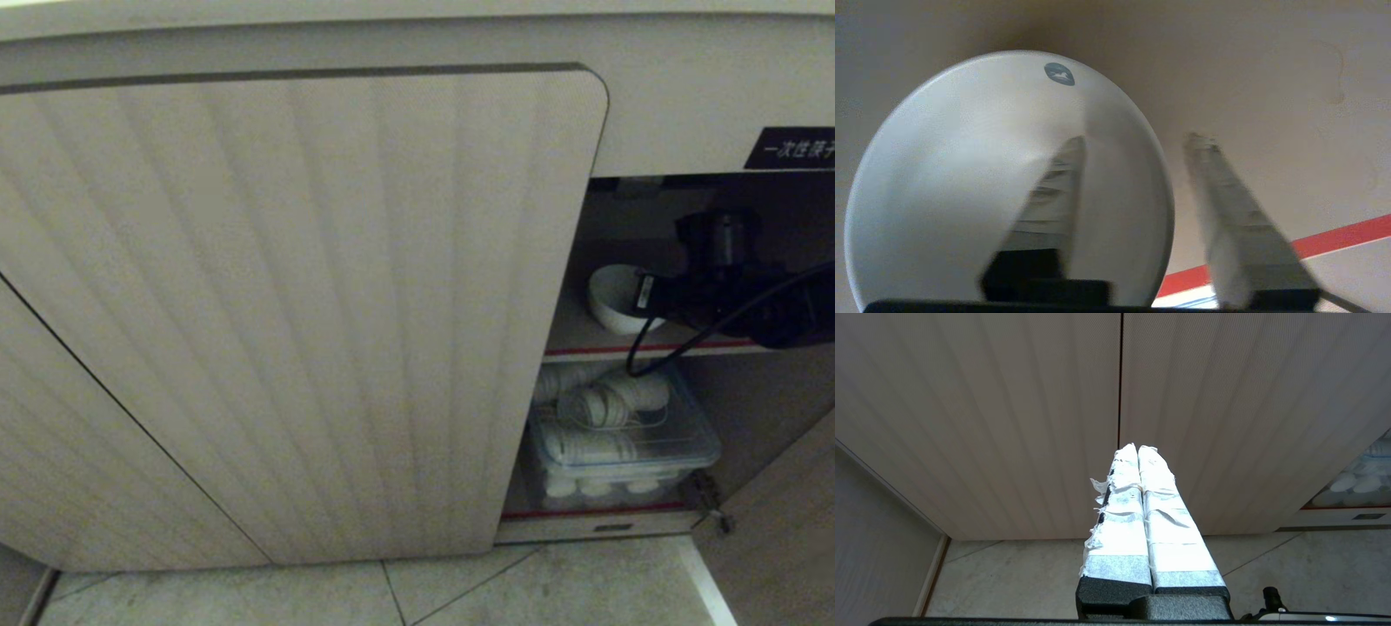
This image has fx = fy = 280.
Between the dish at <965, 174> and point <919, 97>, the lens is nearest to point <919, 97>.
A straight line from the dish at <965, 174> to point <919, 156> would be 0.9 inches long.
The z-distance from the camera to point <1346, 78> is 6.1 inches.
Point <919, 97> and point <1271, 22> are 7.6 inches apart.
A string stretched from point <1346, 78> to point <1110, 68> would measure 5.3 inches.
From the viewpoint, point <1110, 68> is farther than point <919, 156> by approximately 2.0 inches.
